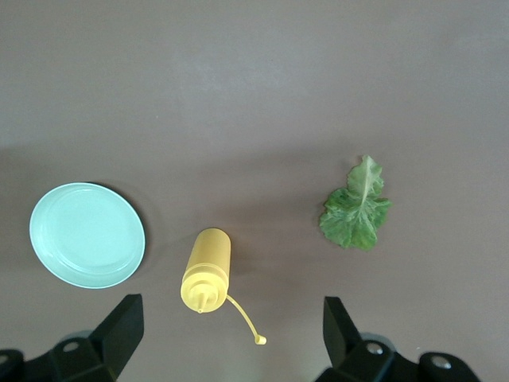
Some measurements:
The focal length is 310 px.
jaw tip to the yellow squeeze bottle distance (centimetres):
24.9
